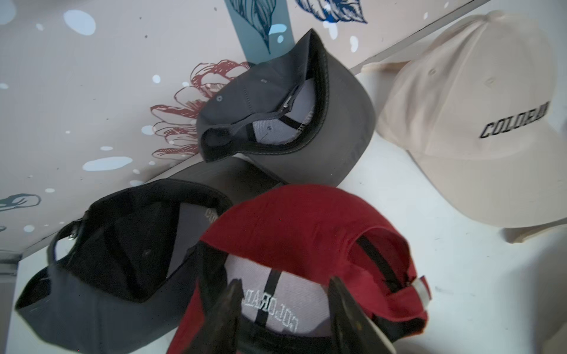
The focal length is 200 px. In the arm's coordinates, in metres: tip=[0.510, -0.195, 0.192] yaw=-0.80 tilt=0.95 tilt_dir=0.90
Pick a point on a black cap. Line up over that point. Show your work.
Black cap: at (319, 113)
Going straight down, the gripper lands at: (307, 283)
Error right in the image ≈ 0.034 m
Error up in the image ≈ 0.210 m
Image right, in the arm's axes = (cos(yaw), sin(yaw)) = (cos(-0.80), sin(-0.80)) = (0.697, -0.717)
Image up, in the arm's axes = (-sin(yaw), cos(yaw)) = (0.717, 0.697)
Move = error right × image right + error up × image up = 0.034 × (0.697, -0.717) + 0.210 × (0.717, 0.697) = (0.174, 0.122) m
New position = tip + move = (0.510, -0.195) + (0.174, 0.122) = (0.684, -0.073) m
Length of the move = √(0.174² + 0.122²) = 0.213 m
Lined up before the move (within 0.02 m)? 0.213 ≥ 0.02, so no
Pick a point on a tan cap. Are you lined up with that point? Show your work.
Tan cap: at (467, 107)
Going straight down, the gripper lands at: (307, 283)
Error right in the image ≈ 0.196 m
Error up in the image ≈ 0.168 m
Image right, in the arm's axes = (cos(yaw), sin(yaw)) = (cos(-0.80), sin(-0.80)) = (0.697, -0.717)
Image up, in the arm's axes = (-sin(yaw), cos(yaw)) = (0.717, 0.697)
Move = error right × image right + error up × image up = 0.196 × (0.697, -0.717) + 0.168 × (0.717, 0.697) = (0.257, -0.023) m
New position = tip + move = (0.510, -0.195) + (0.257, -0.023) = (0.767, -0.218) m
Length of the move = √(0.257² + (-0.023)²) = 0.258 m
Lined up (within 0.02 m)? 0.258 ≥ 0.02, so no
